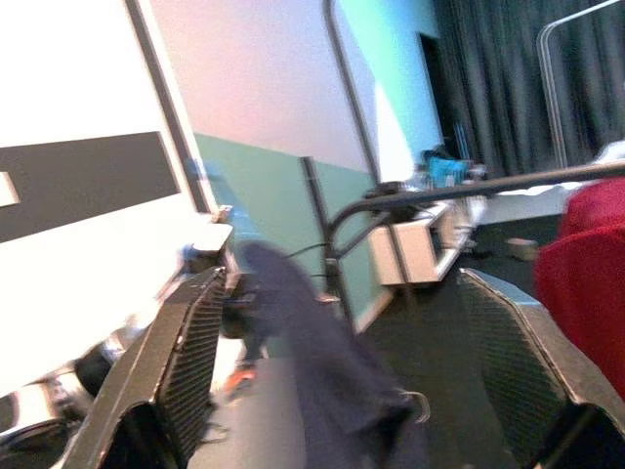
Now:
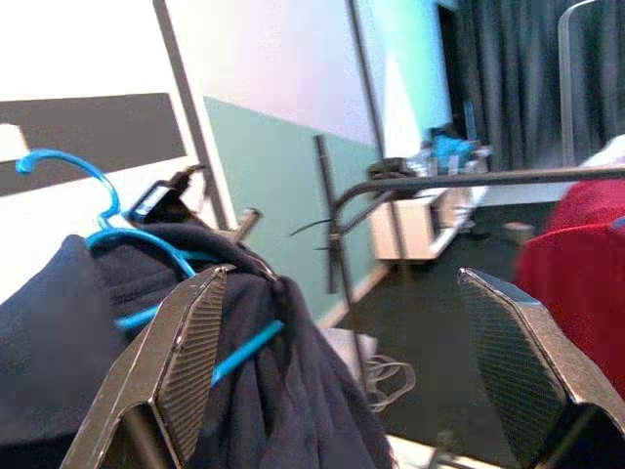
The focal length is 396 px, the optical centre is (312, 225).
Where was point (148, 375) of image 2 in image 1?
on the gripper
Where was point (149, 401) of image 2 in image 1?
on the gripper
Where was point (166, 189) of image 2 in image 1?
moved
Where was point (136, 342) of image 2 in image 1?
on the gripper
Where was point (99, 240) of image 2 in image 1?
moved
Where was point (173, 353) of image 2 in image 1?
on the gripper
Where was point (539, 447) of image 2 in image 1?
on the gripper
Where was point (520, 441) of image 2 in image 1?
on the gripper
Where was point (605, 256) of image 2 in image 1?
[620, 261]
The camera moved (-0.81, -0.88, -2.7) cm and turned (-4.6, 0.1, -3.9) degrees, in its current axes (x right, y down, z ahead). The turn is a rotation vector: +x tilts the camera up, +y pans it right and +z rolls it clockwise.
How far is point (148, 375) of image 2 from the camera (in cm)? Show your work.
Match in image 1: it moves with the camera, so can't triangulate
Depth: about 7.2 cm
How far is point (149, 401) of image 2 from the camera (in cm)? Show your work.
Match in image 1: it moves with the camera, so can't triangulate
Depth: about 6.8 cm
